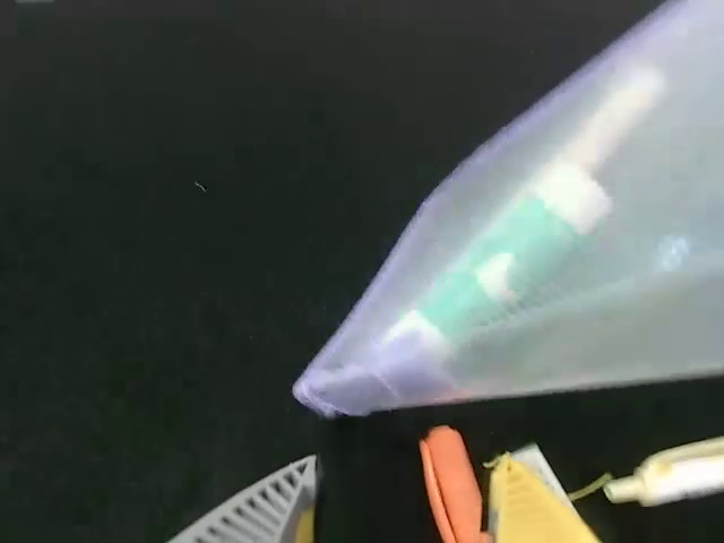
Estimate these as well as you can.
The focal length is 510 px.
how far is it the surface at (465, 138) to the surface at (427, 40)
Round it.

My estimate is 5 cm.

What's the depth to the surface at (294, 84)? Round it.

The camera is 22 cm from the surface at (294, 84).

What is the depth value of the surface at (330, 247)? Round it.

The depth is 19 cm.

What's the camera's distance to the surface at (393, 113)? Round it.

Around 22 cm.

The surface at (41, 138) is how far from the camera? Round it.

Depth: 21 cm.

